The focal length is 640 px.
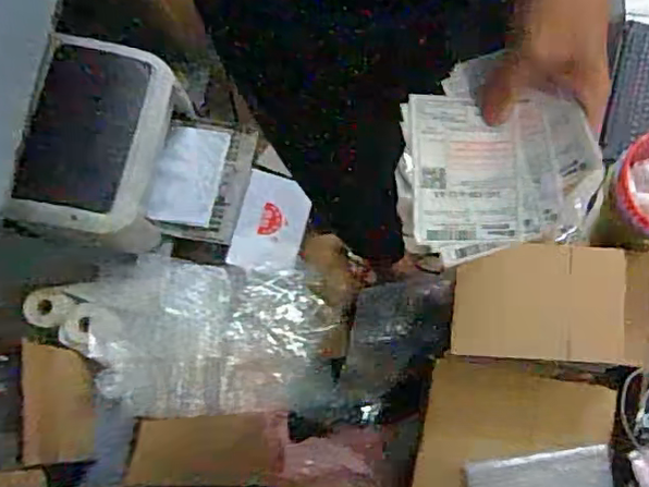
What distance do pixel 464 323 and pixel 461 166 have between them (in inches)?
27.38

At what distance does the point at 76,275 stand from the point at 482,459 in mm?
833

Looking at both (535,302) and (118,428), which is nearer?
(535,302)

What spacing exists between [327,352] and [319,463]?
0.215 meters

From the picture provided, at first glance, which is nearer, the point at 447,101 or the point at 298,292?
the point at 447,101

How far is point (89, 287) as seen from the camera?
4.362 ft

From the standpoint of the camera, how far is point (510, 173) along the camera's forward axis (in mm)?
425

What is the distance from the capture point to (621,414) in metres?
1.072

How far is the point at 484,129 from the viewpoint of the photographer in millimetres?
430

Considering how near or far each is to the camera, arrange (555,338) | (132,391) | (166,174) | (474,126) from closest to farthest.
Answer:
(474,126)
(555,338)
(132,391)
(166,174)

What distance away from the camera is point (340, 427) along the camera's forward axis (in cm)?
124.1

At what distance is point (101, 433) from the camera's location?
1248 millimetres

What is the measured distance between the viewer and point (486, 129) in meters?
0.430

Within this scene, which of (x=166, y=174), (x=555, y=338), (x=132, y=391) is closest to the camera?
(x=555, y=338)

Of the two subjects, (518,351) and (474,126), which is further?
(518,351)

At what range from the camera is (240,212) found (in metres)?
1.394

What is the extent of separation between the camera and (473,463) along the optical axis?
1.122 m

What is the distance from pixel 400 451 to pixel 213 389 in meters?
0.383

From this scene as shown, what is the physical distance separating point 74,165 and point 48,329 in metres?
0.300

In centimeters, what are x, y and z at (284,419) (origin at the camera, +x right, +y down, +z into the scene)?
(-6.7, 34.5, 127.0)

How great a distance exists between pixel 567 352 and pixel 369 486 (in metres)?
0.446

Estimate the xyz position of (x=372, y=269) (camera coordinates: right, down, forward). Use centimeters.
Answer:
(10.7, 5.6, 132.0)

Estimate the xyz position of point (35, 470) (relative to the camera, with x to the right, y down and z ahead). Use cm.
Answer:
(-45.5, 37.5, 115.8)
